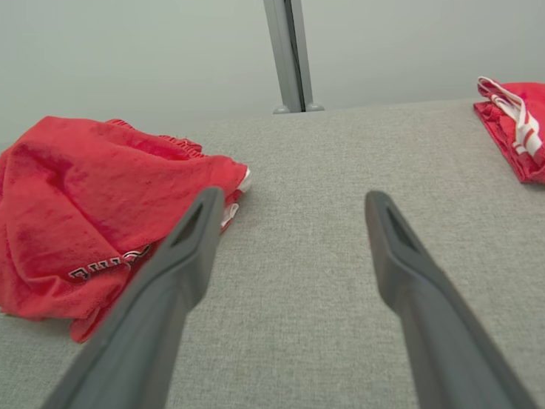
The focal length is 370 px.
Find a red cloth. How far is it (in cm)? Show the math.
Position in the image: (95, 185)
Opposite edges: (59, 317), (134, 129)
Span in the image = sqrt((134 - 59)**2 + (317 - 129)**2) = 202 px
Actual span ~ 12.7 cm
Distance from the camera = focal length * actual span / span in the image = 370 * 12.7 / 202 = 23.3 cm
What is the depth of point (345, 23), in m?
0.670
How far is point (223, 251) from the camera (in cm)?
26.4
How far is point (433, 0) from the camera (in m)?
0.631
